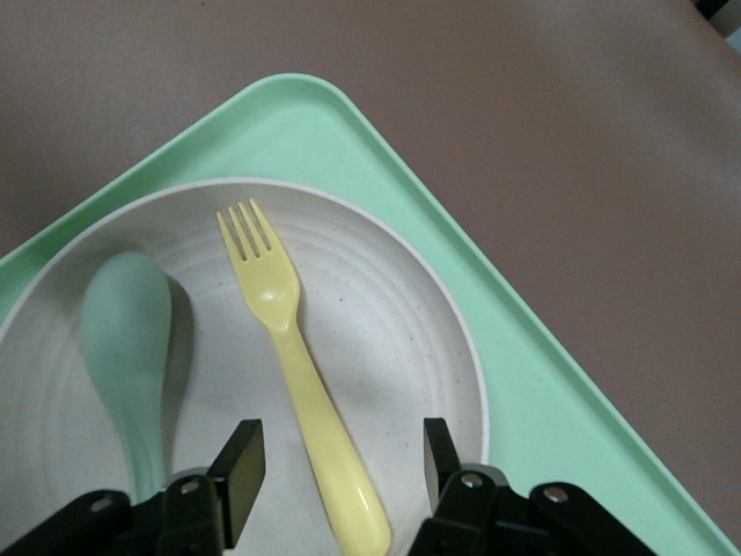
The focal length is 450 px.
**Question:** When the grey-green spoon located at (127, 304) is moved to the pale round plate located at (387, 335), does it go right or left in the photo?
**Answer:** right

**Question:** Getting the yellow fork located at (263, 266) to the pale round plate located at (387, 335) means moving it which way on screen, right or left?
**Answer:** right

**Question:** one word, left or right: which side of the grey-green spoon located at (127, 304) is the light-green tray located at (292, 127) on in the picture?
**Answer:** right

